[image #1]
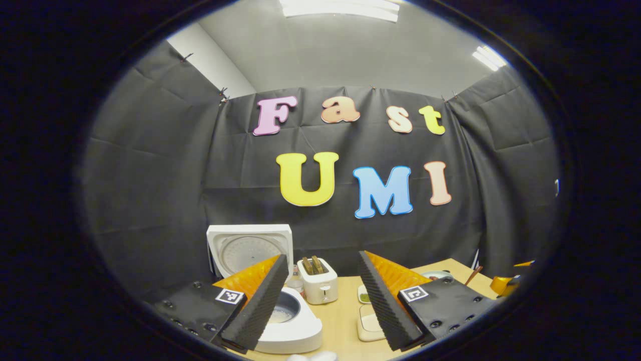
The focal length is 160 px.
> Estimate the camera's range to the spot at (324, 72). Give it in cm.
185.1 centimeters.
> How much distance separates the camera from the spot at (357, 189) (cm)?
89.3 centimeters.
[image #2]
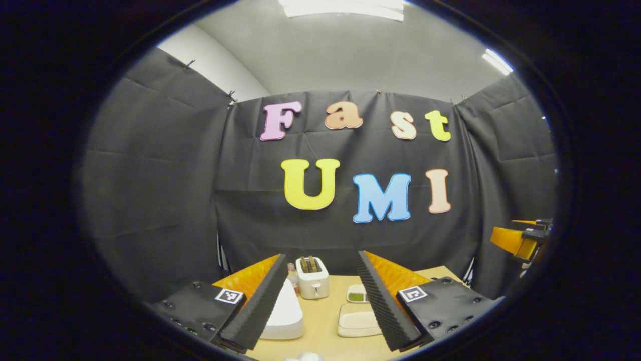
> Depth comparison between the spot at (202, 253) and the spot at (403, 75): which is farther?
The spot at (403, 75).
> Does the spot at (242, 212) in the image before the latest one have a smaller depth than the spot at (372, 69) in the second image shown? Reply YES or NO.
YES.
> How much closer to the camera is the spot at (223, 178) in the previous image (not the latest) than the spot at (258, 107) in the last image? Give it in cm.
17.1 centimeters.
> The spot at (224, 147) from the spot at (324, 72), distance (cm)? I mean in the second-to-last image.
196.5 centimeters.
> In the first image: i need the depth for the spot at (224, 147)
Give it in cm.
93.3 centimeters.
